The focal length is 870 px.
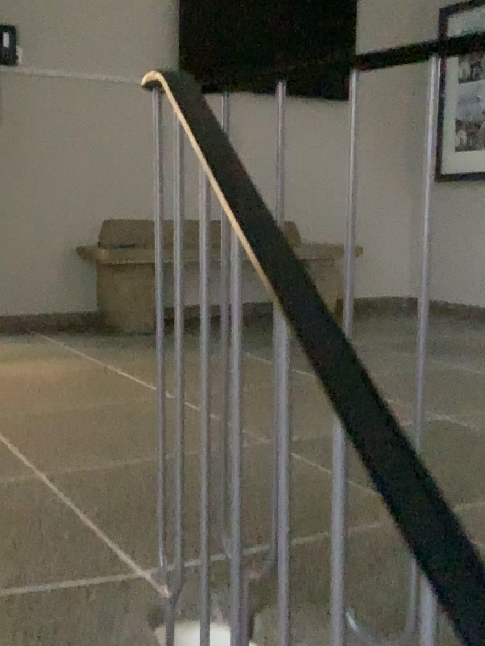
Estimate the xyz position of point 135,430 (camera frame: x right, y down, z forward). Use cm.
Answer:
(-33, 33, 268)

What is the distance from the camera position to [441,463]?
246 cm

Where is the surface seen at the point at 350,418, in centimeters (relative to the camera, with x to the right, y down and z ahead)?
(9, 8, 74)

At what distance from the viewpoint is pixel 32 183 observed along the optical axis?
4.85 meters

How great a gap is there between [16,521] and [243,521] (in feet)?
1.69

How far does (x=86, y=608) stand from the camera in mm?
1522

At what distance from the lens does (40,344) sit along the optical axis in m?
4.38

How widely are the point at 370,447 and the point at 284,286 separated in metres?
0.24

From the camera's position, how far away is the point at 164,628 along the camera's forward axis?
5.07 feet

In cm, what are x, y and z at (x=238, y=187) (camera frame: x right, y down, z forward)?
(0, -16, 103)

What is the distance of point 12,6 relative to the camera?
4.67 m

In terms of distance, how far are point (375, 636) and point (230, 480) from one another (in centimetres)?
50

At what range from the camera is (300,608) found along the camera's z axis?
1.61m

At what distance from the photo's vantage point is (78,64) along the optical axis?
4.91 meters

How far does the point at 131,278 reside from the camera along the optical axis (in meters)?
4.82
